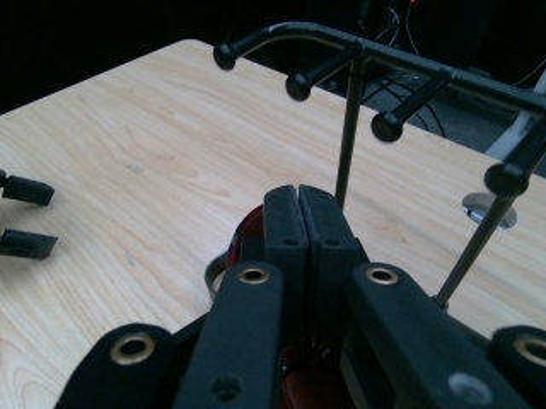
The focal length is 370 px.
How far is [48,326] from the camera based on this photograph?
280 millimetres

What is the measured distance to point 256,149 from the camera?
432 millimetres

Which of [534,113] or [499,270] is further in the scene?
[499,270]

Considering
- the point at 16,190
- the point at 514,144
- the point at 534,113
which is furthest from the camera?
the point at 514,144

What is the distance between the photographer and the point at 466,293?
0.300 meters

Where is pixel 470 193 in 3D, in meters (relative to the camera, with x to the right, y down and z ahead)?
(0.200, -0.011, 0.380)

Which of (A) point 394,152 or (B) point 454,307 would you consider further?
(A) point 394,152

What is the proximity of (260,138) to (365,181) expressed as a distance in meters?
0.137

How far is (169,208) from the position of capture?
367mm

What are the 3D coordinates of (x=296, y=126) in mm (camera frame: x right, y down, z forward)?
(28, -96, 462)

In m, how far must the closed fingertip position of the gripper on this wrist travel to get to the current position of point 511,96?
0.109

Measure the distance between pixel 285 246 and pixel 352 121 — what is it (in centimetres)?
15.4

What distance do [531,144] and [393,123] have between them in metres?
0.045

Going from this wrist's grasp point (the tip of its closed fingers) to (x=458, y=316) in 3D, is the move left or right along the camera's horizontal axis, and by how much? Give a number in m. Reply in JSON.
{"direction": "right", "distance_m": 0.135}

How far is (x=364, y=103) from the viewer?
1.689 metres

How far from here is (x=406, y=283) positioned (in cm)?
7.1

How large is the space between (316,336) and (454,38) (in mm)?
1666

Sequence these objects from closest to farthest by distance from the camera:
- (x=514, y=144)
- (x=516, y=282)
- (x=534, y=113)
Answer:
(x=534, y=113) → (x=516, y=282) → (x=514, y=144)

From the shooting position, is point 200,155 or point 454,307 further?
point 200,155

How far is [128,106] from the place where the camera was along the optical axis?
0.498 meters

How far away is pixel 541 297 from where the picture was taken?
29.7 centimetres

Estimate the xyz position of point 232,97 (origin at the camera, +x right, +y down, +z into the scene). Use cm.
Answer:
(-5.6, -14.7, 51.0)

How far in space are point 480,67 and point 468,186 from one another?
1736 millimetres

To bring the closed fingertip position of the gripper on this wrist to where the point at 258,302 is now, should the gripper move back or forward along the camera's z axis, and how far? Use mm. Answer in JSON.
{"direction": "back", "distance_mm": 47}

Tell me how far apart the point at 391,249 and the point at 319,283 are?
26.7 cm

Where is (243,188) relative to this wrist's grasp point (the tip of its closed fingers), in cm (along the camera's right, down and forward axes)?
(-3.8, -2.3, 27.4)

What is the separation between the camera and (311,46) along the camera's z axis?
62.49 inches
